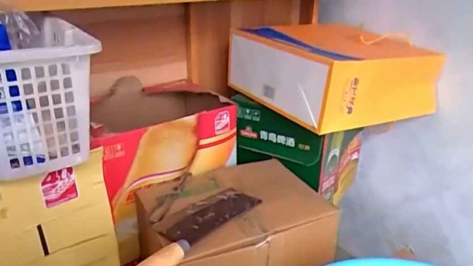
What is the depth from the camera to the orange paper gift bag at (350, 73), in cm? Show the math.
Opposite edges: (228, 78), (438, 78)
True size across the line of sight ≈ 45.4 cm
Size in the image = 438 - 228 = 210 px
Focal length ≈ 410 px
Distance = focal length * true size / size in the image = 410 * 45.4 / 210 = 88.6 cm
